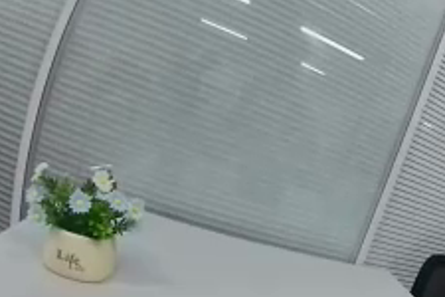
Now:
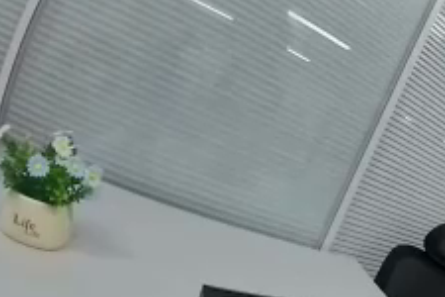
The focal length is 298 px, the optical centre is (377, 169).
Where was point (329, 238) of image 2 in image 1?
[363, 252]
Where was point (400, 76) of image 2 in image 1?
[423, 87]
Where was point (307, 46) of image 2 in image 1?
[323, 61]
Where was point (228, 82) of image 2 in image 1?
[256, 105]
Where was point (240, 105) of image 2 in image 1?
[269, 127]
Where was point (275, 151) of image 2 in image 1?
[306, 169]
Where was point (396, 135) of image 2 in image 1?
[423, 146]
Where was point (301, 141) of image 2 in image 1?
[331, 158]
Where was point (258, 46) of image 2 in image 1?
[282, 68]
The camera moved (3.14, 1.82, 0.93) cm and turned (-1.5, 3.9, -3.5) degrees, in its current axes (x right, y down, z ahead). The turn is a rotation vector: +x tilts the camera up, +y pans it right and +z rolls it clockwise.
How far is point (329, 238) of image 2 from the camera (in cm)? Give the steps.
In image 1: (363, 252)
Lens distortion: small
With the camera's turn undone = (363, 252) rotated by (1.5, -3.9, 3.5) degrees = (338, 243)
Shift in x = 338 − 329 = 9 px, too small to triangulate
Depth ≈ 104.3 cm
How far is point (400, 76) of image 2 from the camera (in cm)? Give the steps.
In image 1: (423, 87)
Lens distortion: small
With the camera's turn undone = (423, 87) rotated by (1.5, -3.9, 3.5) degrees = (408, 82)
Shift in x = 408 − 400 = 8 px, too small to triangulate
Depth ≈ 105.4 cm
